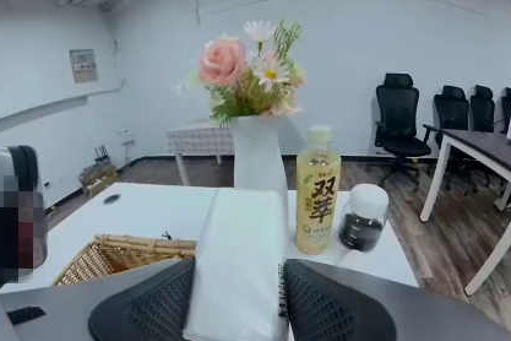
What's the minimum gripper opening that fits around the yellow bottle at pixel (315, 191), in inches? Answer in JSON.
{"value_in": 2.2}

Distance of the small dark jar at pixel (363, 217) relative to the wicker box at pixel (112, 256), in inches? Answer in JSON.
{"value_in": 15.8}

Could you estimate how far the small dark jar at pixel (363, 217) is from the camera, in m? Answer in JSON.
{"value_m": 0.246}

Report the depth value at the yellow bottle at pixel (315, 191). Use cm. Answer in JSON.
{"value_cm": 22.7}

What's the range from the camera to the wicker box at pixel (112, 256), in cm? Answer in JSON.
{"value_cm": 24.8}

